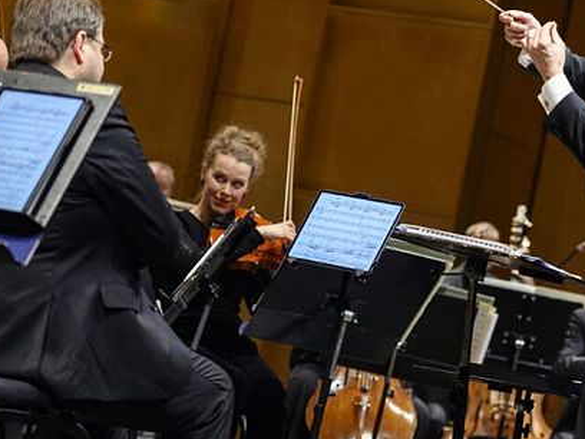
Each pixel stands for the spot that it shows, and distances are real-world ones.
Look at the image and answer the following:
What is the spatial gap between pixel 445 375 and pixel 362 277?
3.37ft

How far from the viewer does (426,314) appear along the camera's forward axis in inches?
380

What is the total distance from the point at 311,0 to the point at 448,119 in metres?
0.87

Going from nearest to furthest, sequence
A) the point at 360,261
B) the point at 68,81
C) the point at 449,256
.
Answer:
the point at 68,81 → the point at 360,261 → the point at 449,256

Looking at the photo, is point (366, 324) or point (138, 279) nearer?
point (138, 279)

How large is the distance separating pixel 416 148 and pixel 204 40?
3.80 feet

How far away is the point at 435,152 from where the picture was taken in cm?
1331

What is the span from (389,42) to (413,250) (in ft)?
18.0

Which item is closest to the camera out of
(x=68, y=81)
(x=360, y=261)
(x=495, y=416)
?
(x=68, y=81)

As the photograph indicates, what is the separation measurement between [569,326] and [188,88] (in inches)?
128

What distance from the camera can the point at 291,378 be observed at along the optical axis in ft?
32.6

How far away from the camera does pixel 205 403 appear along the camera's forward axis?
591cm

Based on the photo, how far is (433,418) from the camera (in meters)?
11.2

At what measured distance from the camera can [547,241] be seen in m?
14.7

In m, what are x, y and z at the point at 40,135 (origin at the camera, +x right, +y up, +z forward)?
(-0.41, 0.14, 4.56)

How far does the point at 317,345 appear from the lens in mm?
7702

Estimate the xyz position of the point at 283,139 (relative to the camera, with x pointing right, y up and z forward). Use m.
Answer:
(-0.04, 0.38, 13.35)

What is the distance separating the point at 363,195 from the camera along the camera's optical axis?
7267mm

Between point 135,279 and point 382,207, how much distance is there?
163 centimetres

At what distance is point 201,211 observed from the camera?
9.11m

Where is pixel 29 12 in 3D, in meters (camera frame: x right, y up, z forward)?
(-0.55, 0.43, 5.85)

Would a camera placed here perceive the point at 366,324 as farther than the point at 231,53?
No

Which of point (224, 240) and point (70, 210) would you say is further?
point (224, 240)
